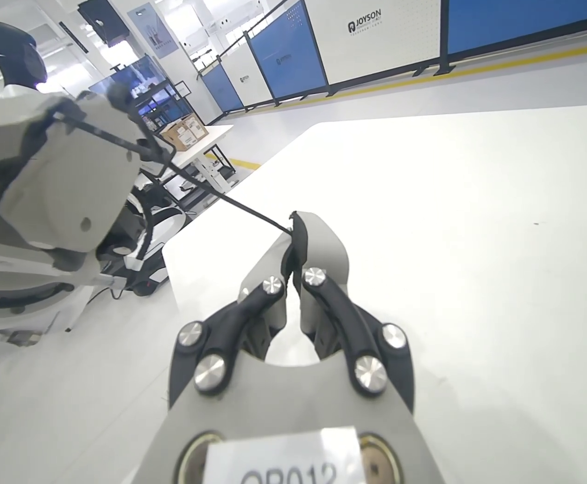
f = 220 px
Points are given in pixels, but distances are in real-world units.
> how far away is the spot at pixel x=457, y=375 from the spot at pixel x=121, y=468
Roughly 152.9 centimetres.
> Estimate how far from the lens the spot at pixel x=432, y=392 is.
It's roughly 16.2 centimetres from the lens.
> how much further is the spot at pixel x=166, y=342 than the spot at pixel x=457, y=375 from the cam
About 113.2 centimetres.
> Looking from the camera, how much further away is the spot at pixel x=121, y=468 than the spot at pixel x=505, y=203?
I'd say 75.2 centimetres.
